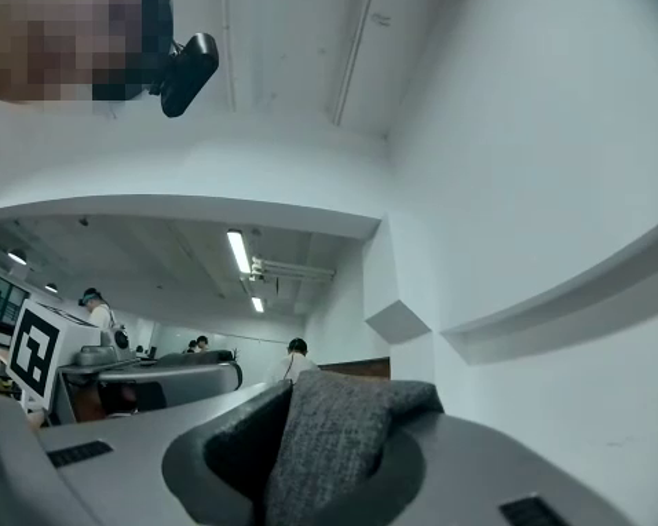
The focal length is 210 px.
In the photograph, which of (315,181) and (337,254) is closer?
(315,181)

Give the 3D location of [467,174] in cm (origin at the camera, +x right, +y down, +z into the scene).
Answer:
(61.0, -38.9, 82.6)

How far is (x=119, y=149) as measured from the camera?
3.999 ft

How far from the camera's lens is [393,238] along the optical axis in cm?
109.3

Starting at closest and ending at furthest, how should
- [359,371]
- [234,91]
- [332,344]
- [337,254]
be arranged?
1. [234,91]
2. [359,371]
3. [332,344]
4. [337,254]

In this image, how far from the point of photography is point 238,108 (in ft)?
5.31

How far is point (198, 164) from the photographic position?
1.25 m

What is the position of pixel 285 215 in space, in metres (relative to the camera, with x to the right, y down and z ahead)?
(-0.266, -0.302, 1.275)

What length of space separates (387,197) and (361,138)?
738 millimetres

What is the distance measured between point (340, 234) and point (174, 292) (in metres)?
6.26

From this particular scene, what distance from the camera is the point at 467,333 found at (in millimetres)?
879

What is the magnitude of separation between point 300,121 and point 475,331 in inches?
78.46

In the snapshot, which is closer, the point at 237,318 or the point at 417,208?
the point at 417,208

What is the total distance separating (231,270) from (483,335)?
15.961 feet

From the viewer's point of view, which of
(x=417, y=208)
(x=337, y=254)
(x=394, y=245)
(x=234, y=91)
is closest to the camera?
(x=394, y=245)

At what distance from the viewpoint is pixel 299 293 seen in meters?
5.19

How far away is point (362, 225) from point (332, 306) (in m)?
2.21

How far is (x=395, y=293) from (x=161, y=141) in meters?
2.15

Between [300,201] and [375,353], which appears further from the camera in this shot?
[375,353]

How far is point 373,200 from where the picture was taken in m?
1.37

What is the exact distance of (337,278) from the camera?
323.4 centimetres

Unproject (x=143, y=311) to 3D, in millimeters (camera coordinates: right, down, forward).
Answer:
(-5540, 1405, 4664)

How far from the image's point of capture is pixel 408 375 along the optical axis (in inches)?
38.73
